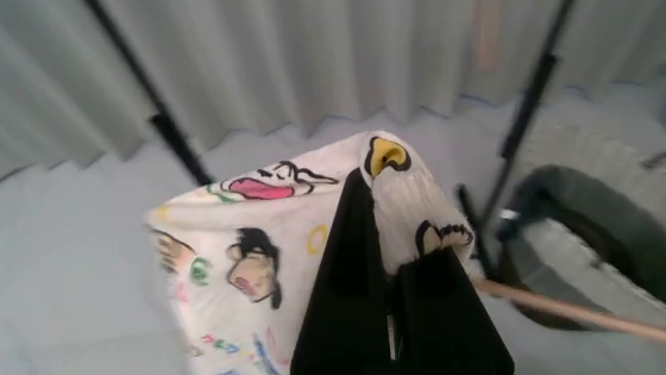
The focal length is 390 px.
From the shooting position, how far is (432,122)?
155.3 cm

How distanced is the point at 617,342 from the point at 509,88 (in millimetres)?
943

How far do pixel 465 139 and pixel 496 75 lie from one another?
10.40 inches

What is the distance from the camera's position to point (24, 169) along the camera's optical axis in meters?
1.645

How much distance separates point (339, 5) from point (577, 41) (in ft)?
2.747

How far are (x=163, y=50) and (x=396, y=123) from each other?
35.06 inches

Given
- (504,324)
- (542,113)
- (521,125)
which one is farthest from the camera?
(542,113)

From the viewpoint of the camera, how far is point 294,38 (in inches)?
49.76

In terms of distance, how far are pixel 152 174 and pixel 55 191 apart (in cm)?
40.4

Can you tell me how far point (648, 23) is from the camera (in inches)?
50.62

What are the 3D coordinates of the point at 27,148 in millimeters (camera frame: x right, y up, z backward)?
(-1210, 156, -1541)

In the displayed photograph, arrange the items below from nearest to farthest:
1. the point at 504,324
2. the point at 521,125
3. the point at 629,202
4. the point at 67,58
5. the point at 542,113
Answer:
the point at 521,125 → the point at 629,202 → the point at 504,324 → the point at 67,58 → the point at 542,113

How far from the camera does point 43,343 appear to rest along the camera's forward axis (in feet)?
4.013

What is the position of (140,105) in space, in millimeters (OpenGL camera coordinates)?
(-711, 305, -1438)

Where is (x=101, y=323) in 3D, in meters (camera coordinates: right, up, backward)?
(-0.740, -0.436, -1.243)

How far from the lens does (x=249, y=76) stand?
1.380 m

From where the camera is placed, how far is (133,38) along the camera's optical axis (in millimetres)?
1199

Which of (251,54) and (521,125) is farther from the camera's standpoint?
(251,54)

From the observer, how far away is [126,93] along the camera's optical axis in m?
1.393

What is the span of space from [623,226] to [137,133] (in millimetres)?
1735

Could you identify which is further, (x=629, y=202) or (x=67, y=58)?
(x=67, y=58)

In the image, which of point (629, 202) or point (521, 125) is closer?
point (521, 125)

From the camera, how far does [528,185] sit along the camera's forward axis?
0.778 m
